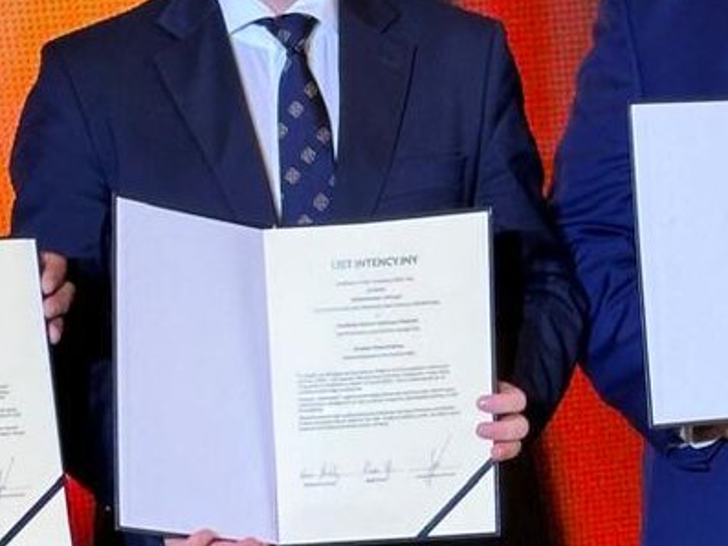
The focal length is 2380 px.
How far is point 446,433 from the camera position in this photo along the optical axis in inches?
111

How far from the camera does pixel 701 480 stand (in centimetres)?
309

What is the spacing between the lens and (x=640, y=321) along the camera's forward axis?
296cm

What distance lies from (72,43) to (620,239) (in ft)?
2.48

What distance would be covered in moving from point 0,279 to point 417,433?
52 cm

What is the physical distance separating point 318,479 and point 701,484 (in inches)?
22.2

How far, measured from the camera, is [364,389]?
9.23 ft

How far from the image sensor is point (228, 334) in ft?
9.21

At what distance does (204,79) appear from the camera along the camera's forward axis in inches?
117

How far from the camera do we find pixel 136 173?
2.94 metres

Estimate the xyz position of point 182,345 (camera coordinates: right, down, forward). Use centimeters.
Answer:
(-21, 8, 279)

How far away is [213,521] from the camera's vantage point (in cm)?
281

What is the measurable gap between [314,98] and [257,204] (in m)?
0.16

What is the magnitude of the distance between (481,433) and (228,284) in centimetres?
35

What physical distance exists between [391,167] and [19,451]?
58 cm

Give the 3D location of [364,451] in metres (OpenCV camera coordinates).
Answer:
(0.00, 0.21, 2.82)

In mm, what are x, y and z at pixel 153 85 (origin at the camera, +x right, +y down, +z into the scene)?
(-263, -235, 2970)

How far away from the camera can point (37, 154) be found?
3.01 metres
